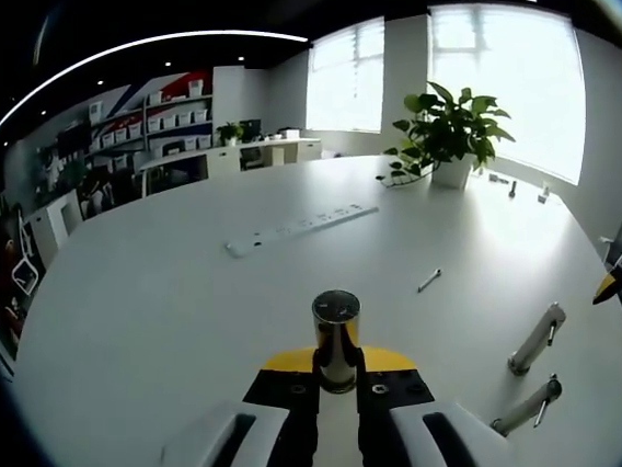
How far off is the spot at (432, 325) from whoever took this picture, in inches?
7.1 in.

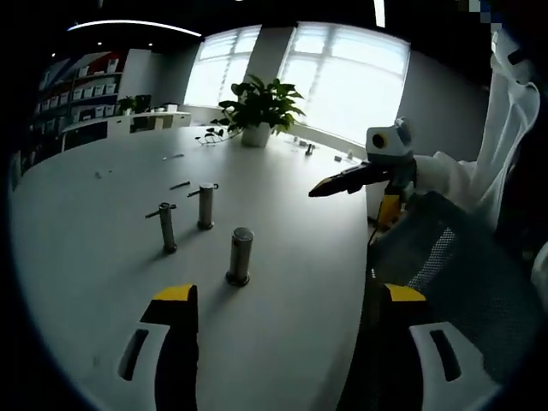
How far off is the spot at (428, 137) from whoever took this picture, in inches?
66.4 in.

